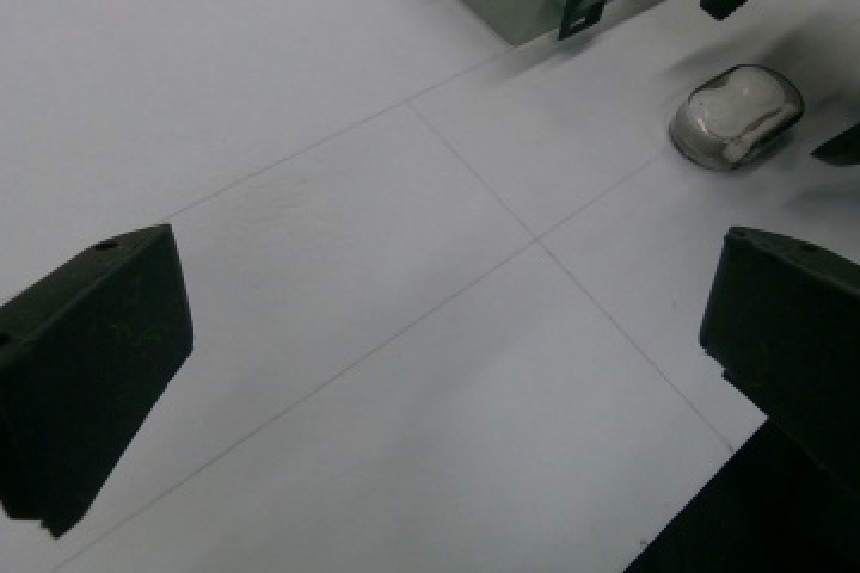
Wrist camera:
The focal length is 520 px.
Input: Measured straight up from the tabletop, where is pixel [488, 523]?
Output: approximately 0 mm
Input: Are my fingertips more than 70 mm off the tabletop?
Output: yes
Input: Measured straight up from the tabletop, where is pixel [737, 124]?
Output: approximately 18 mm
